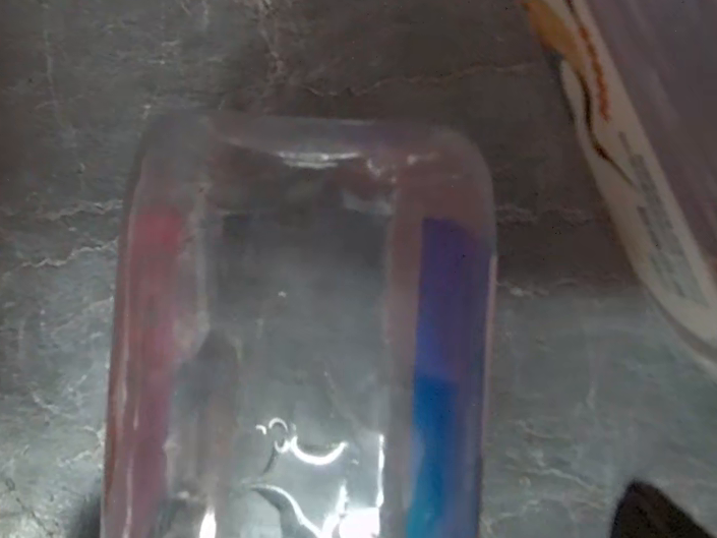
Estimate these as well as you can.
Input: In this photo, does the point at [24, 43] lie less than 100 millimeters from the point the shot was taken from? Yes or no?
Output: no
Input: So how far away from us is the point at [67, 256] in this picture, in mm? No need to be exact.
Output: 160
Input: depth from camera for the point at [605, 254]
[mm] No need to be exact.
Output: 170
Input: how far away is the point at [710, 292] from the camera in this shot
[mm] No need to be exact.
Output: 132
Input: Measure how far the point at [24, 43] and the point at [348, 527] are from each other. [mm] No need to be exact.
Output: 122
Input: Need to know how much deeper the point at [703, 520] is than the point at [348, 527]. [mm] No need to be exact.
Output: 68
